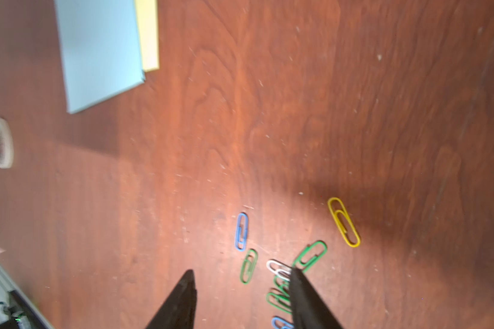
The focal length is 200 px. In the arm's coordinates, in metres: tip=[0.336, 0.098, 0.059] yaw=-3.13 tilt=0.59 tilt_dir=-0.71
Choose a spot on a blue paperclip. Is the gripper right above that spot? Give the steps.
Blue paperclip: pixel (241, 235)
Going straight down, the gripper lands at: (278, 239)
Error right in the image ≈ -0.030 m
Error up in the image ≈ -0.004 m
Image right, in the arm's axes = (cos(yaw), sin(yaw)) = (cos(-3.13), sin(-3.13)) = (-1.000, -0.012)
Image up, in the arm's axes = (-sin(yaw), cos(yaw)) = (0.012, -1.000)
Move = error right × image right + error up × image up = -0.030 × (-1.000, -0.012) + (-0.004) × (0.012, -1.000) = (0.030, 0.004) m
New position = tip + move = (0.336, 0.098) + (0.030, 0.004) = (0.366, 0.102) m
Length of the move = √(0.030² + 0.004²) = 0.030 m
Lined up (within 0.02 m)? 0.030 ≥ 0.02, so no
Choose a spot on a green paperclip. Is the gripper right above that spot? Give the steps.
Green paperclip: pixel (247, 260)
Going straight down, the gripper lands at: (278, 239)
Error right in the image ≈ -0.024 m
Error up in the image ≈ -0.020 m
Image right, in the arm's axes = (cos(yaw), sin(yaw)) = (cos(-3.13), sin(-3.13)) = (-1.000, -0.012)
Image up, in the arm's axes = (-sin(yaw), cos(yaw)) = (0.012, -1.000)
Move = error right × image right + error up × image up = -0.024 × (-1.000, -0.012) + (-0.020) × (0.012, -1.000) = (0.024, 0.020) m
New position = tip + move = (0.336, 0.098) + (0.024, 0.020) = (0.360, 0.118) m
Length of the move = √(0.024² + 0.020²) = 0.031 m
Lined up (within 0.02 m)? 0.031 ≥ 0.02, so no
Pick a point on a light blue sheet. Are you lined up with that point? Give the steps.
Light blue sheet: pixel (95, 13)
Going straight down, the gripper lands at: (278, 239)
Error right in the image ≈ -0.206 m
Error up in the image ≈ 0.189 m
Image right, in the arm's axes = (cos(yaw), sin(yaw)) = (cos(-3.13), sin(-3.13)) = (-1.000, -0.012)
Image up, in the arm's axes = (-sin(yaw), cos(yaw)) = (0.012, -1.000)
Move = error right × image right + error up × image up = -0.206 × (-1.000, -0.012) + 0.189 × (0.012, -1.000) = (0.208, -0.187) m
New position = tip + move = (0.336, 0.098) + (0.208, -0.187) = (0.544, -0.089) m
Length of the move = √(0.208² + (-0.187)²) = 0.280 m
Lined up (within 0.02 m)? 0.280 ≥ 0.02, so no
